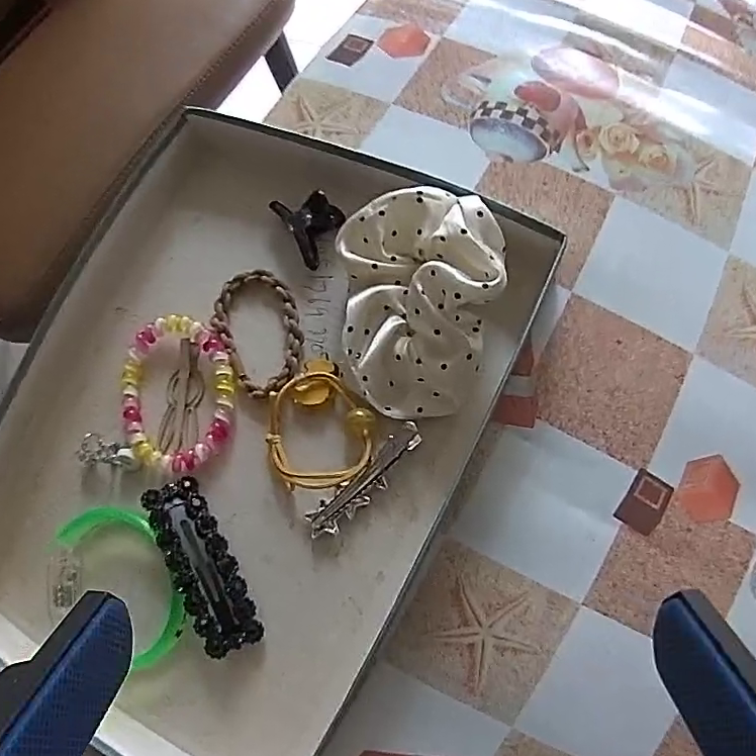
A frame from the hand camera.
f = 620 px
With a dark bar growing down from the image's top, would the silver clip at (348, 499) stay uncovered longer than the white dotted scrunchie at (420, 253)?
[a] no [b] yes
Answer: b
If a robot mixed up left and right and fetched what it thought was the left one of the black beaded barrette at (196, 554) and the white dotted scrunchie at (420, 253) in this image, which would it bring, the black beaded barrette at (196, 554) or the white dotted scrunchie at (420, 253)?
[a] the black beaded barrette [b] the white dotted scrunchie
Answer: b
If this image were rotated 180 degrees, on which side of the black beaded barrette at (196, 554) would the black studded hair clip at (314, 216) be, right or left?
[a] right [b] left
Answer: b
